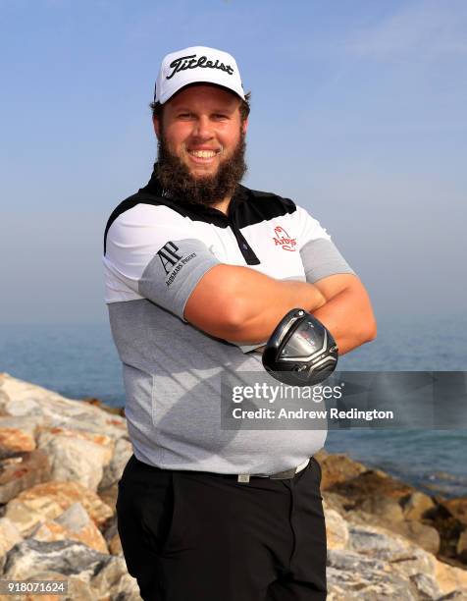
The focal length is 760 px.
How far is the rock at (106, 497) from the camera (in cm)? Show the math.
Opposite edges: (114, 483), (114, 512)
Actual span ≈ 32.1 cm
Apparent span = 512 - 483 = 29 px
Depth = focal length × actual span / apparent span = 760 × 32.1 / 29 = 841.2 cm
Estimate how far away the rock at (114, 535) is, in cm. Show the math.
Opposite edges: (112, 517), (118, 555)
Actual span ≈ 32.4 cm
Apparent span = √((118 - 112)² + (555 - 517)²) = 38 px
Depth = focal length × actual span / apparent span = 760 × 32.4 / 38 = 648.0 cm
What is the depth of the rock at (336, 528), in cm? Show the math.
Opposite edges: (330, 507), (334, 549)
Actual span ≈ 39.9 cm
Apparent span = √((334 - 330)² + (549 - 507)²) = 42 px
Depth = focal length × actual span / apparent span = 760 × 39.9 / 42 = 722.0 cm
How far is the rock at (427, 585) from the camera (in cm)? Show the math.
Opposite edges: (418, 573), (433, 600)
Actual span ≈ 24.5 cm
Apparent span = √((433 - 418)² + (600 - 573)²) = 31 px
Depth = focal length × actual span / apparent span = 760 × 24.5 / 31 = 600.6 cm
